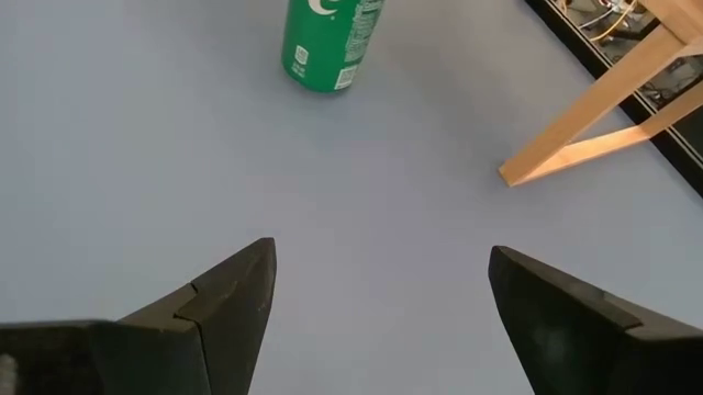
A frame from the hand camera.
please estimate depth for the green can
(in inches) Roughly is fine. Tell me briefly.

10 in, roughly.

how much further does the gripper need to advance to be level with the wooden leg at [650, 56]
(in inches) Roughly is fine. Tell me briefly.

The wooden leg at [650, 56]: 5 in.

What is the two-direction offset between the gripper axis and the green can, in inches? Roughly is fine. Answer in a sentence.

It needs 1 in left and 3 in up.

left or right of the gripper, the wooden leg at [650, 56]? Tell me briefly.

Easy: right.

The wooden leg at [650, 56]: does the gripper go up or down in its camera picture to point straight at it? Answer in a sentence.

Move the hand up.

